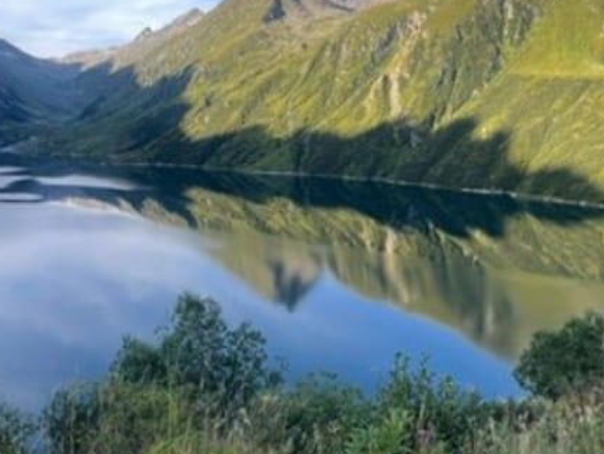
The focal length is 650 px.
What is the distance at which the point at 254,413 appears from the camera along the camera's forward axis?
21901 mm

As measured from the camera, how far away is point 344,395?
1255 inches

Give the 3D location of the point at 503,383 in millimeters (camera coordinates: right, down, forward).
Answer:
(21053, 16514, 67243)

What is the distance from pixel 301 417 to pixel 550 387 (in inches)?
988

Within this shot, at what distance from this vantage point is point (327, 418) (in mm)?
28154

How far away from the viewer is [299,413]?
29543 mm

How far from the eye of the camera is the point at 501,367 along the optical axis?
72.4 metres

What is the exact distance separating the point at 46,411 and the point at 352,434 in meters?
29.0

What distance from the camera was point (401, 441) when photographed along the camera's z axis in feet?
34.6

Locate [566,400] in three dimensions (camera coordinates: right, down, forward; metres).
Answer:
(5.20, 3.45, 12.61)

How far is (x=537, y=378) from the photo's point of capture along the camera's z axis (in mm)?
50718

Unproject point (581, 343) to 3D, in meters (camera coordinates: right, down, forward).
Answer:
(21.85, 9.23, 50.03)

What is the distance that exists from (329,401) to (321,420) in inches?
144

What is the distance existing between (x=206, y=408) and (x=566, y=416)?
20.6ft

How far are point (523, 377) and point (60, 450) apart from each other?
154ft

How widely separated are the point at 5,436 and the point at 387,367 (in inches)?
1949

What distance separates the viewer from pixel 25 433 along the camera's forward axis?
101ft

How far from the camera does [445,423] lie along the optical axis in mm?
19895
